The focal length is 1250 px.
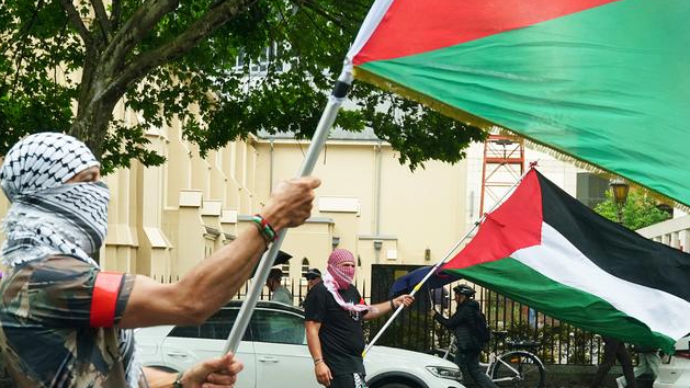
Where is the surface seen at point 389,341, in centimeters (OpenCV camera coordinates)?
(77, 253, 2148)

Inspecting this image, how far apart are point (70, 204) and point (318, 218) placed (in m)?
47.0

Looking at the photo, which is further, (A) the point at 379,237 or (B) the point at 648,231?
(A) the point at 379,237

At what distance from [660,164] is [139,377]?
2.29 m

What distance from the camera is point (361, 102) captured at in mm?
19236

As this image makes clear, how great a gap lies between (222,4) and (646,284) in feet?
25.1

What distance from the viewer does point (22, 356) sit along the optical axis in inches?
125

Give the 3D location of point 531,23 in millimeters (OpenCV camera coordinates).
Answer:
(697, -638, 4694)

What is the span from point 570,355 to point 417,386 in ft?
25.5

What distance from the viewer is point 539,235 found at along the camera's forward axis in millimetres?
11208

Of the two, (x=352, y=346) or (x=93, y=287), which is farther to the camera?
(x=352, y=346)

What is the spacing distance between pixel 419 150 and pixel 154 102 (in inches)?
187

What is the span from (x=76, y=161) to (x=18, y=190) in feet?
0.56

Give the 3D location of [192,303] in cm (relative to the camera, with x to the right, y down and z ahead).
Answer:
(-39, 28, 320)

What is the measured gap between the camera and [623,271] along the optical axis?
10.00 m

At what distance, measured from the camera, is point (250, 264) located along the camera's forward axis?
3249 mm

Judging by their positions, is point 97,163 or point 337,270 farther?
point 337,270

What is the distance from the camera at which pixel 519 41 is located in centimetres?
467

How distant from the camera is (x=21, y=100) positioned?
60.5ft

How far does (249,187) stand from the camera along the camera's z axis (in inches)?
2718

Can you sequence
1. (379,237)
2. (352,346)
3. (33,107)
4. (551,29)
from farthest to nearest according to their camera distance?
(379,237), (33,107), (352,346), (551,29)

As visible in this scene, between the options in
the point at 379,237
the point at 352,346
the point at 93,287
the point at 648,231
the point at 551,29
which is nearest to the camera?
the point at 93,287

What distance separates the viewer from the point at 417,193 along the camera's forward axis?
65.3 metres
